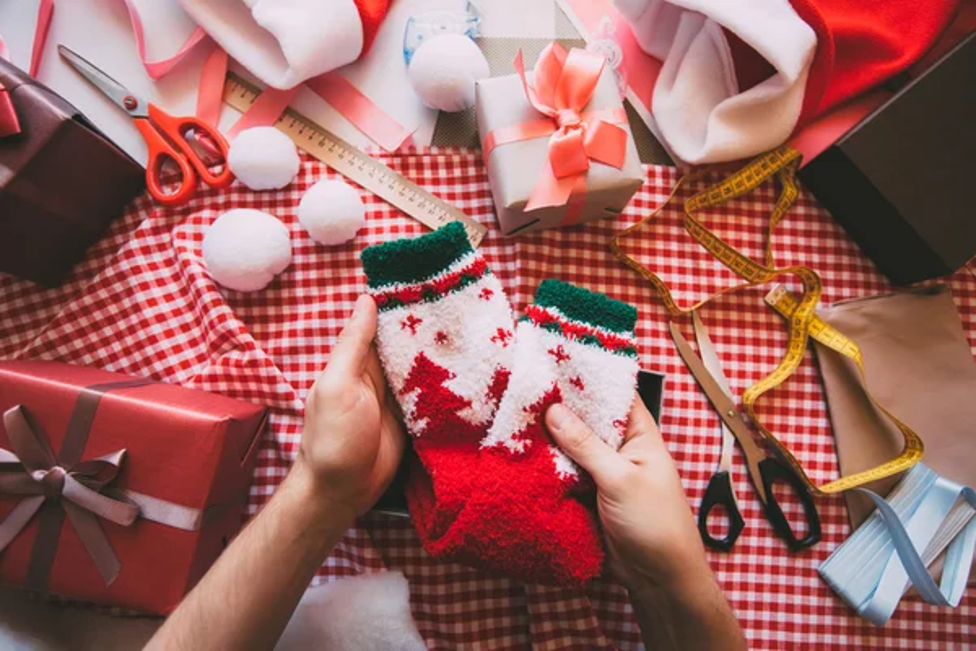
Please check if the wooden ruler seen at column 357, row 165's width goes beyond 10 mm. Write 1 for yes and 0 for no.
1

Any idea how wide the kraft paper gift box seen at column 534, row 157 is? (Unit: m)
0.127 m

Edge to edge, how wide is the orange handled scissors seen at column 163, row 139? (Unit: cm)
6.1 cm

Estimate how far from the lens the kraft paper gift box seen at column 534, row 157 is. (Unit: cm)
50.8 cm

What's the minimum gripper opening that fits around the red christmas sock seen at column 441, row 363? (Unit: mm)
88 mm

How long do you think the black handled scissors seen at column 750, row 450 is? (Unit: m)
0.199 m

